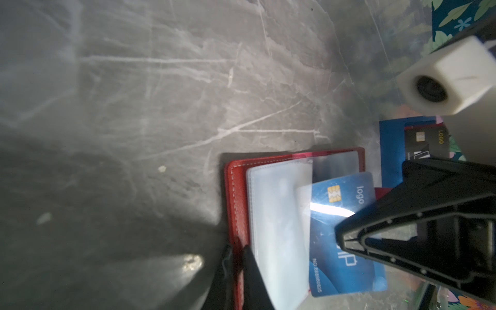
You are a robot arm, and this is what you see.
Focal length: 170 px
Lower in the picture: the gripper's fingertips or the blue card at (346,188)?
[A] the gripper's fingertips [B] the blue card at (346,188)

[A] the gripper's fingertips

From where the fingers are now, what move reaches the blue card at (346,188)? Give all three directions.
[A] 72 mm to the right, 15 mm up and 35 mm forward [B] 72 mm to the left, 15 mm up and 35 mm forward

[A] 72 mm to the right, 15 mm up and 35 mm forward

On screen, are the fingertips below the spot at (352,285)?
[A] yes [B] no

[B] no

